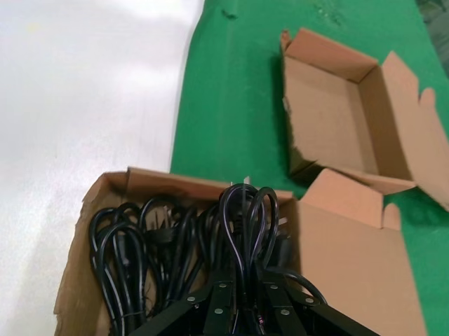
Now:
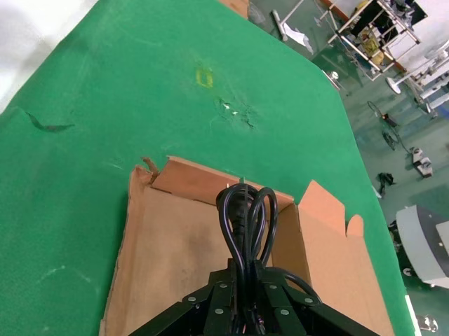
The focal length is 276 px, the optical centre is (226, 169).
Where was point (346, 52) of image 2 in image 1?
out of view
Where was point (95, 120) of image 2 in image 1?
[245, 15]
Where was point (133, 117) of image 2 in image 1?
[264, 15]
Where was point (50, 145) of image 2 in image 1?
[231, 26]
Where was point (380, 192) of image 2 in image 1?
out of view
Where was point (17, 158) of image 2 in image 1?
[220, 31]
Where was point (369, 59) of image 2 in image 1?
out of view
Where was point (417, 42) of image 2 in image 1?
out of view
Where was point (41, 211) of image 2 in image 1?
[235, 59]
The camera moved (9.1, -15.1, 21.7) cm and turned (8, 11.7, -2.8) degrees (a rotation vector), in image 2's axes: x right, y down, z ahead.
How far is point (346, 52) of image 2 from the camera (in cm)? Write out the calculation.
Same point in image 1: out of view, so can't triangulate
Estimated depth: about 427.1 cm
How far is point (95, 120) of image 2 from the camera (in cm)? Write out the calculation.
Same point in image 1: (245, 15)
Lens distortion: small
With the camera's turn undone = (245, 15) rotated by (-8, -11.7, 2.8) degrees = (195, 61)
Disparity in x = 195 - 95 = 100 px
Pixels from centre = 195 - 226 = -31 px
Depth = (focal length * move right - pixels from centre * move ahead) / disparity = (276 * 9.1 - (-31) * 21.7) / 100 = (2511.6 - (-672.7)) / 100 = 3184.3 / 100 = 31.8 cm
